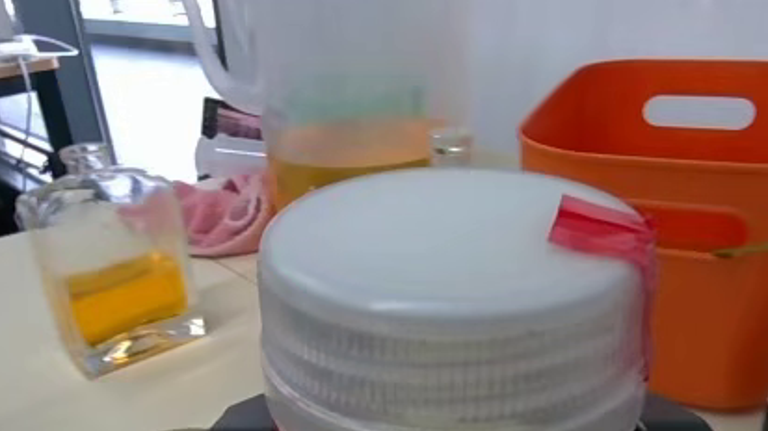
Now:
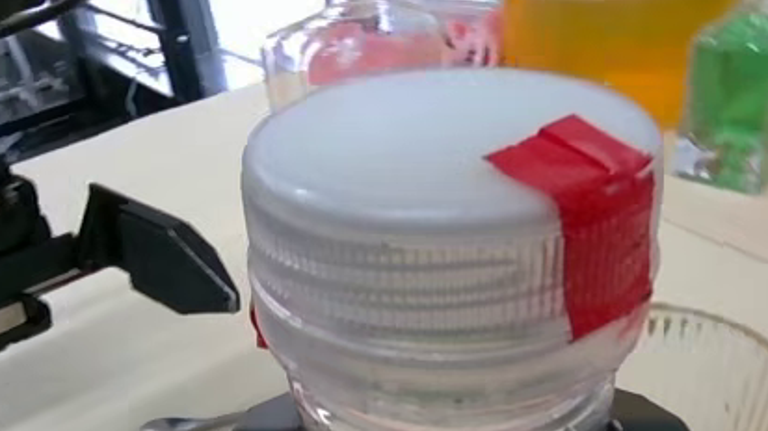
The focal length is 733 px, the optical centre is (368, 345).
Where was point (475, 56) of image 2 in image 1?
[249, 204]
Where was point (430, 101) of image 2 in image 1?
moved
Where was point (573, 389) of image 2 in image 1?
moved
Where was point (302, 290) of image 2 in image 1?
moved
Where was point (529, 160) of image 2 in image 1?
on the gripper
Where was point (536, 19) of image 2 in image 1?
[291, 179]
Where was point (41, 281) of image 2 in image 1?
out of view
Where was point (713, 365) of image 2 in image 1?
out of view
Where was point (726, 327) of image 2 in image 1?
out of view
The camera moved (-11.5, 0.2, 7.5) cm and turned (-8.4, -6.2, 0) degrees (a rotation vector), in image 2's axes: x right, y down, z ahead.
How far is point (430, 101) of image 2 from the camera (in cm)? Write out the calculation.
Same point in image 1: it moved, so can't triangulate
Depth by eye: about 7.4 cm
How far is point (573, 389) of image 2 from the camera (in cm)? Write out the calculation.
Same point in image 1: it moved, so can't triangulate
Depth by eye: about 6.5 cm
